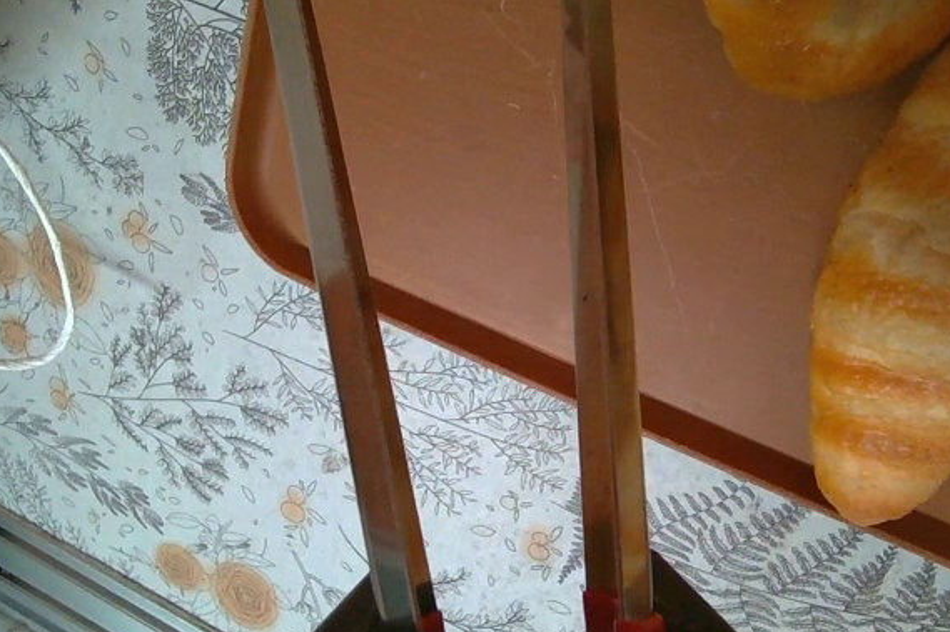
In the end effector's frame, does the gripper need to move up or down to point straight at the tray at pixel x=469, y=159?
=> up
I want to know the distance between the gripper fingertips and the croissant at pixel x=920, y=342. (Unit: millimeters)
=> approximately 119 mm
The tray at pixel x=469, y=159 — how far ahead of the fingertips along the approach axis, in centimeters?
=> approximately 15.6 cm
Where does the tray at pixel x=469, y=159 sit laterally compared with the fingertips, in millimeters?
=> left 14 mm
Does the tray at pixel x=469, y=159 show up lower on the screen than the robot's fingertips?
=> no
